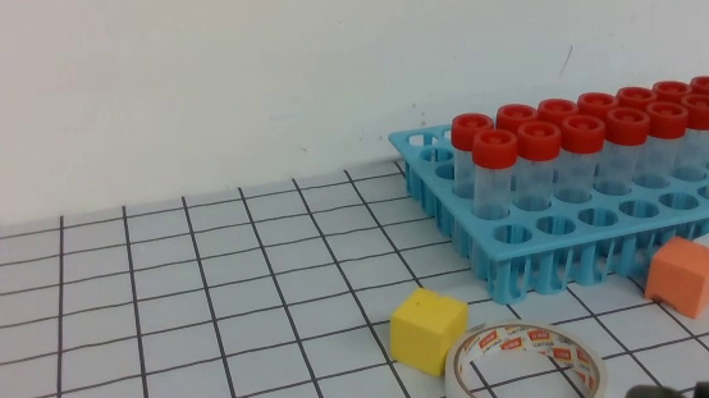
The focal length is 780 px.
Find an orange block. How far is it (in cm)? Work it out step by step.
Pixel: (686, 268)
Endpoints: (674, 306), (695, 243)
Size in pixels = √((695 - 674)² + (306 - 243)²) = 66 px
Real size ≈ 4.5 cm
Distance = focal length × real size / size in pixels = 780 × 4.5 / 66 = 53.2 cm
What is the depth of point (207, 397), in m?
0.456
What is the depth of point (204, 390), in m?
0.461
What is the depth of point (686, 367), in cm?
48.2
